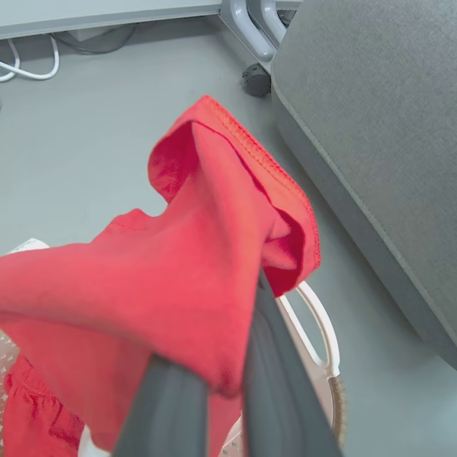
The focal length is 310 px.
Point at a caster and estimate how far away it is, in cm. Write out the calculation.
Location: (256, 80)
Opposite edges: (256, 64), (256, 97)
Span in pixels = 97 − 64 = 33 px
Physical span ≈ 6.3 cm
Depth = focal length × physical span ÷ span in pixels = 310 × 6.3 ÷ 33 = 59.2 cm
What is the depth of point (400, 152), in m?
0.34
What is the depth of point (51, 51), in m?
0.55
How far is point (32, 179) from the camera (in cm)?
44.2
